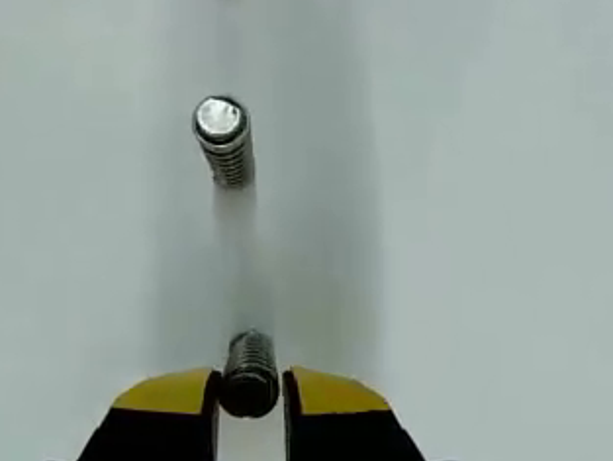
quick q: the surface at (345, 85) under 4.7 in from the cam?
no
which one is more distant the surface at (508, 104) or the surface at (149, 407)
the surface at (508, 104)
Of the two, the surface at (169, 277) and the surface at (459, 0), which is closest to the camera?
the surface at (169, 277)
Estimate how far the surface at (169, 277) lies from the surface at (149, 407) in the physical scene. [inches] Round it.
about 3 in
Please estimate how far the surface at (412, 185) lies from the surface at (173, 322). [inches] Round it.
about 4 in
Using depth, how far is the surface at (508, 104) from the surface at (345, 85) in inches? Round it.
about 3 in
